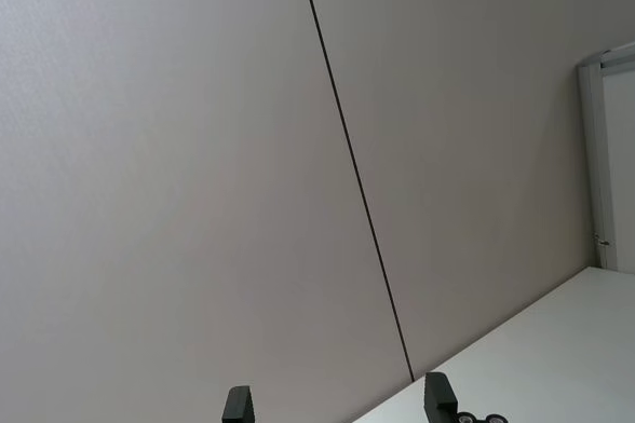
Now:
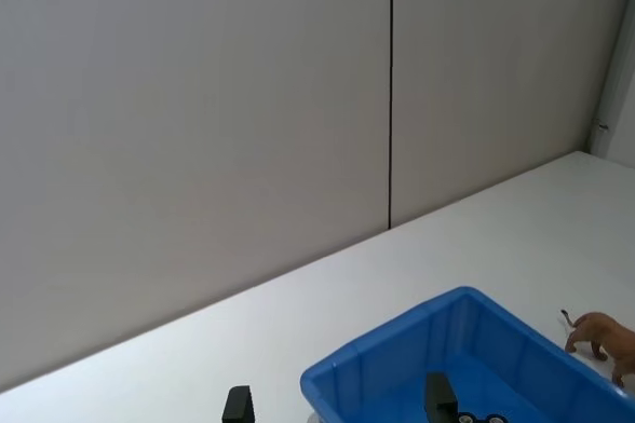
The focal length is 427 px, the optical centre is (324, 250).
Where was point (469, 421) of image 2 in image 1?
on the gripper
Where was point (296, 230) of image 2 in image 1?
[321, 401]
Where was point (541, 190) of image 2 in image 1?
[557, 315]
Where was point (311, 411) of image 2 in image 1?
out of view
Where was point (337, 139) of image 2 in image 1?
[343, 316]
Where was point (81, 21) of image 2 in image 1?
[127, 284]
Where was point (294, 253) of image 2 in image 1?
[323, 422]
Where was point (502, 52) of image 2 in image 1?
[479, 207]
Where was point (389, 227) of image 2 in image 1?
[412, 378]
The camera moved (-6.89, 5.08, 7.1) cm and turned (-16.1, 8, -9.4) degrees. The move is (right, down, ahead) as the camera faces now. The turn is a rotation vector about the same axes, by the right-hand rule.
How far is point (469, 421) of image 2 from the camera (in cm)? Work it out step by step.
Same point in image 1: it moves with the camera, so can't triangulate
Depth ≈ 15.0 cm
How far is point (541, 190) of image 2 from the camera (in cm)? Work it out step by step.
Same point in image 1: (557, 315)
Lens distortion: small
Corrected for the turn = (557, 315) rotated by (16.1, -8, 9.4) degrees = (479, 224)
Parallax in x = 479 − 541 = -62 px
Pixels from centre = 479 − 324 = 155 px
Depth = (focal length × move right − pixels from centre × move ahead) / parallax = (427 × (-6.89) − 155 × 7.1) / (-62) = (-2942.03 − 1100.5) / (-62) = -4042.53 / (-62) = 65.2 cm
